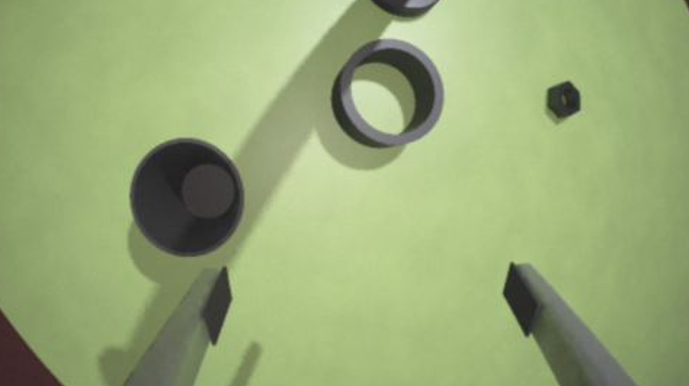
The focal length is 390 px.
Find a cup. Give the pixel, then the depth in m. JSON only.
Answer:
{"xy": [186, 198], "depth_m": 0.330}

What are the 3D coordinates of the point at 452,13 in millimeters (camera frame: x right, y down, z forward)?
(119, -193, 378)

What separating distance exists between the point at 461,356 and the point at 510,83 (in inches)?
12.28

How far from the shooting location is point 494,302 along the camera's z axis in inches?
15.92

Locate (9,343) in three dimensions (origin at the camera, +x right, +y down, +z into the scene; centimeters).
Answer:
(-124.1, 58.9, 98.7)

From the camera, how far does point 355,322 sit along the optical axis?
37.2 centimetres

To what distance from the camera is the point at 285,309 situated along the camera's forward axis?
1.172 feet

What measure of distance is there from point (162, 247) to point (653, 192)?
63.4cm

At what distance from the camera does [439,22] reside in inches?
14.77

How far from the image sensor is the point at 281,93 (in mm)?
346

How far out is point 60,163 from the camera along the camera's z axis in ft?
1.00

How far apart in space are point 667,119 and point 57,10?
0.85m

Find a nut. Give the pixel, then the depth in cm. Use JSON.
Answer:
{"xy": [569, 97], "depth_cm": 40.6}

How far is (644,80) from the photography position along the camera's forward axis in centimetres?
45.0

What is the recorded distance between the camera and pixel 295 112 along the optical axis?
0.35m
